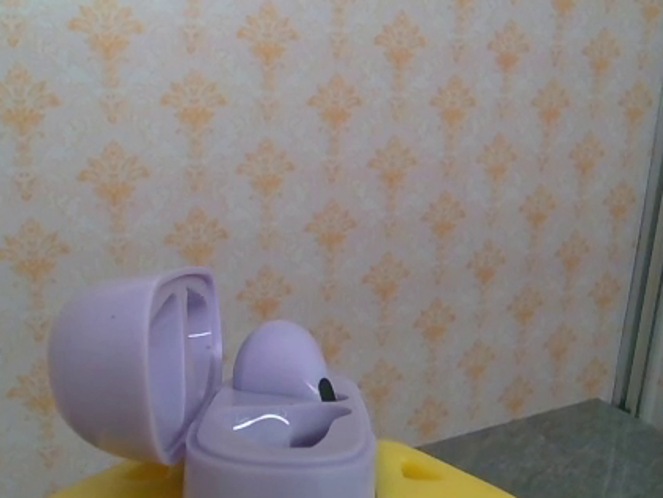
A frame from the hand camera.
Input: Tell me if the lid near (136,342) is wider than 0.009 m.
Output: Yes.
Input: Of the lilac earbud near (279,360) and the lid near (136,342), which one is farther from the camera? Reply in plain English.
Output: Of the lid near (136,342) and the lilac earbud near (279,360), the camera is farther from the lilac earbud.
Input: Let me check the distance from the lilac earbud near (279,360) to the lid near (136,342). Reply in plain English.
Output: The estimated distance from the lid near (136,342) to the lilac earbud near (279,360) is 2.8 cm.
